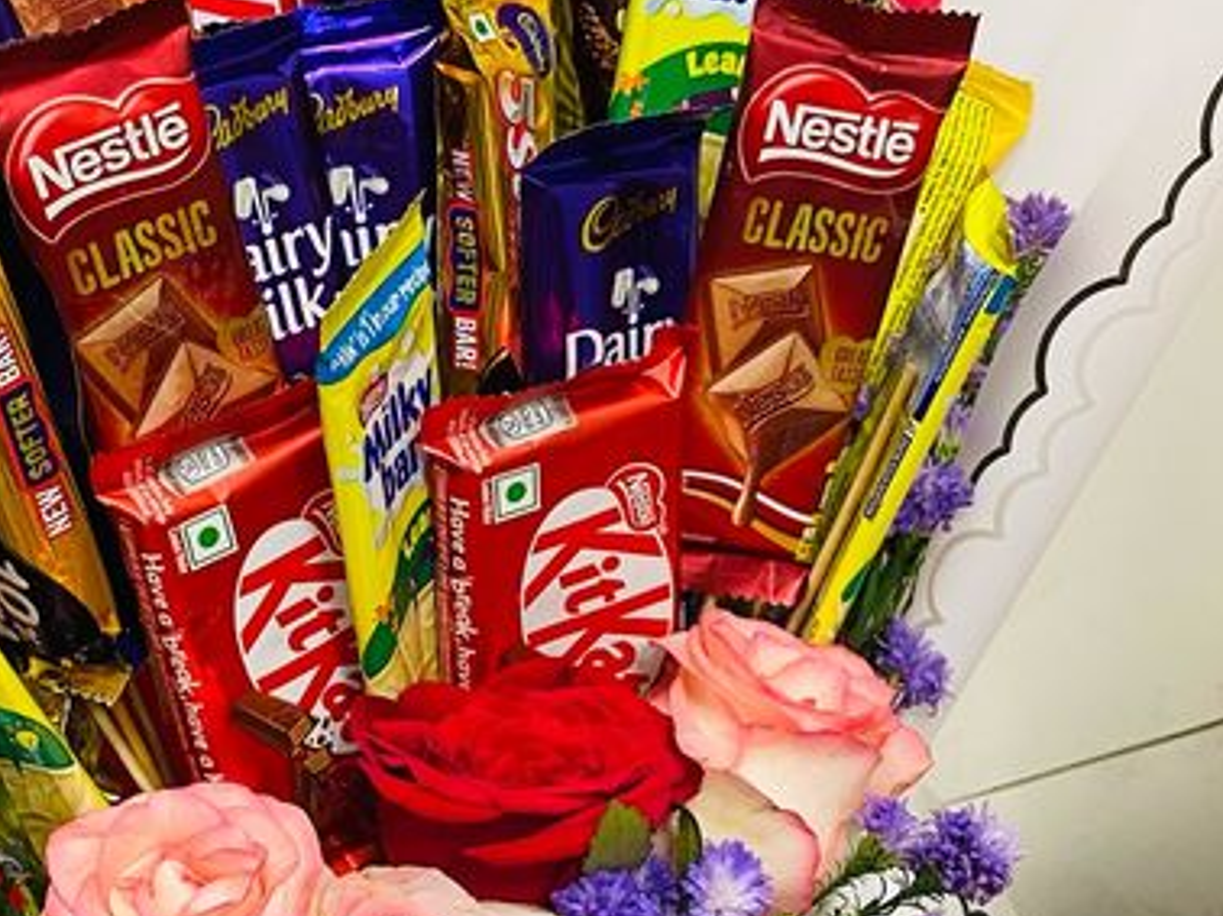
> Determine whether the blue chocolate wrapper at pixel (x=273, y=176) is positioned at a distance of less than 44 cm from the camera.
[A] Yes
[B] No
[B]
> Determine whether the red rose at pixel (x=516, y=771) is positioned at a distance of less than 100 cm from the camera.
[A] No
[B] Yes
[B]
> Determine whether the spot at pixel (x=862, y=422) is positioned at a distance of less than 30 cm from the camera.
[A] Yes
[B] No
[B]
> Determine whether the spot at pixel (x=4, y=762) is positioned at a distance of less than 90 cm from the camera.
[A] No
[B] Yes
[B]
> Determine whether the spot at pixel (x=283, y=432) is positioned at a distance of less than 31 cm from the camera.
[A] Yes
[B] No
[B]
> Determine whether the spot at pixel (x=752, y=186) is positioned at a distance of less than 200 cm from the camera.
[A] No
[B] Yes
[B]
